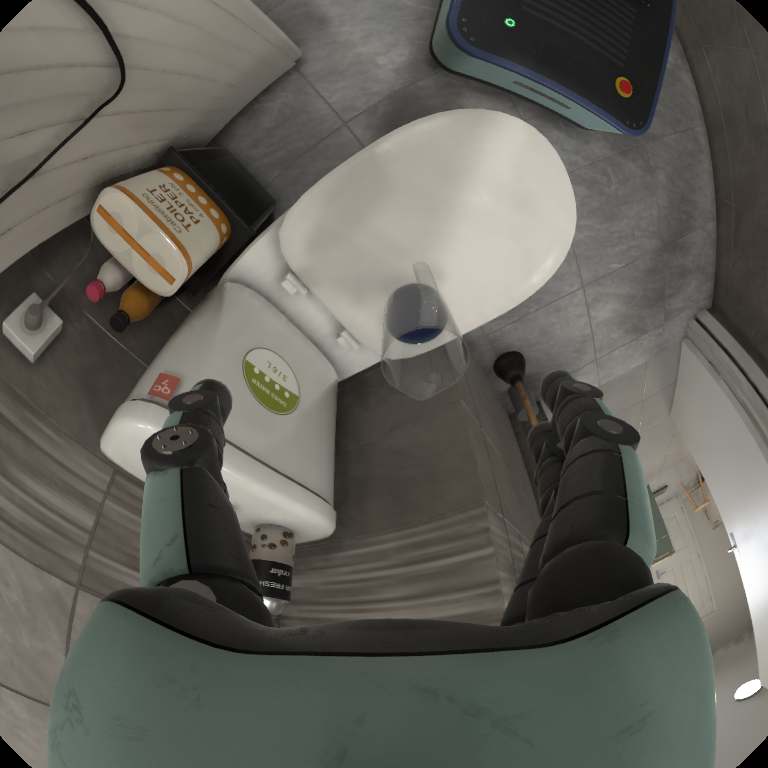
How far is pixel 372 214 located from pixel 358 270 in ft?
0.31

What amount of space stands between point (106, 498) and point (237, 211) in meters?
0.57

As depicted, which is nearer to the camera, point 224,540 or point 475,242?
point 224,540

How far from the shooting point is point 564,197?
1.217 ft

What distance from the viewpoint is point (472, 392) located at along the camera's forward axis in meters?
0.71

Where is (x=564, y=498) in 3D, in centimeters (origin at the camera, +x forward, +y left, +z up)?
(6.2, -4.2, -2.7)

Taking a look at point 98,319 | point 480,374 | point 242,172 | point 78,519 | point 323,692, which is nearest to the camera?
point 323,692

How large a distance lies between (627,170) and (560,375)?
3.427ft

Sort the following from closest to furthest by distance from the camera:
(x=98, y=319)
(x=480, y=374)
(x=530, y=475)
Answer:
(x=98, y=319)
(x=480, y=374)
(x=530, y=475)

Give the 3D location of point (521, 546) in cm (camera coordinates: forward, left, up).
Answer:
(52.0, -27.0, -31.9)

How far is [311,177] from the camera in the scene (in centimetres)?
68.3

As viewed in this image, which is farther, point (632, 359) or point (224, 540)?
point (632, 359)

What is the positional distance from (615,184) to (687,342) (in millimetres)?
975

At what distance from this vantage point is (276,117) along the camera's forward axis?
0.55 m

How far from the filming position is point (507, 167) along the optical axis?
0.35 m

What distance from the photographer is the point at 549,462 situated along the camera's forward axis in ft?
0.41

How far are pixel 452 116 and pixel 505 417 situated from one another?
44.21 inches

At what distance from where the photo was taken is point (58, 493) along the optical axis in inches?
9.76

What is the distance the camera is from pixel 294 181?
68.6 centimetres

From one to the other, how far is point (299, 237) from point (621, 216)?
39.47 inches

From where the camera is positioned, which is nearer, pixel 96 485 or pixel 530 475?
pixel 96 485

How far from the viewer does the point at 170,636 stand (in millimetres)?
23

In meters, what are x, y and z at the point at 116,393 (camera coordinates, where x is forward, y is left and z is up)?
(0.398, 0.454, -0.016)
